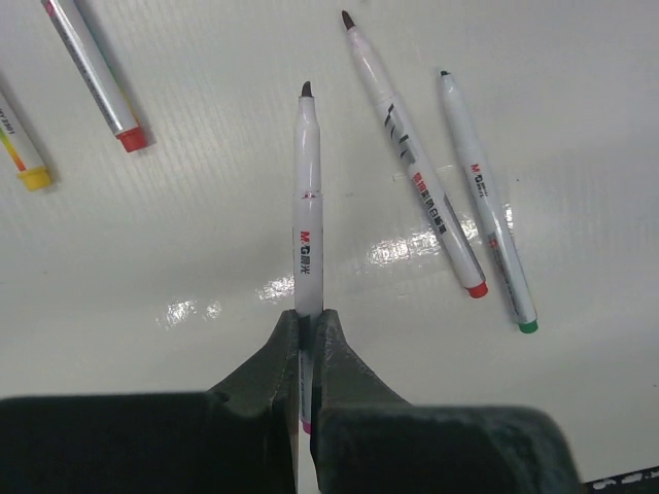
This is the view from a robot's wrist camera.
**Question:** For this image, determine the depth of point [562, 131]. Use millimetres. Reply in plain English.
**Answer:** Point [562, 131] sits about 171mm away.

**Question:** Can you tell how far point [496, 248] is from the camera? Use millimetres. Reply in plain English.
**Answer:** Close to 181mm.

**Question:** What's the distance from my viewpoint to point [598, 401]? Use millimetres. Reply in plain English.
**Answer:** About 223mm.

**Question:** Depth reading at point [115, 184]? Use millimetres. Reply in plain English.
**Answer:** 169mm.

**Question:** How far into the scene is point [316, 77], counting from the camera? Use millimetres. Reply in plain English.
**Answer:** Approximately 159mm.

